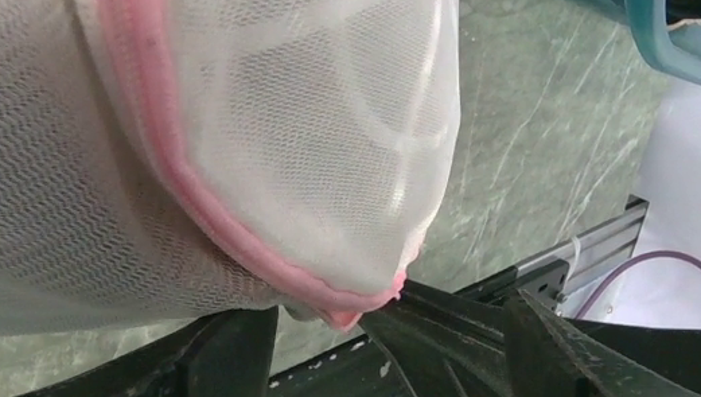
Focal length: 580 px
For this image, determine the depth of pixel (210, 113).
The estimated depth of pixel (210, 113) from the camera is 0.093 m.
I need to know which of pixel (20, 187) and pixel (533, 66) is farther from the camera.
Of the pair pixel (20, 187) and pixel (533, 66), the one farther out is pixel (533, 66).
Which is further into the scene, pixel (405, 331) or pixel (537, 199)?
Checking pixel (405, 331) against pixel (537, 199), the farther from the camera turns out to be pixel (537, 199).
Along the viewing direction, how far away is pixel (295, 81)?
The photo places pixel (295, 81) at a depth of 0.104 m.
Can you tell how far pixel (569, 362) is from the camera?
The range from the camera to pixel (569, 362) is 0.088 m.
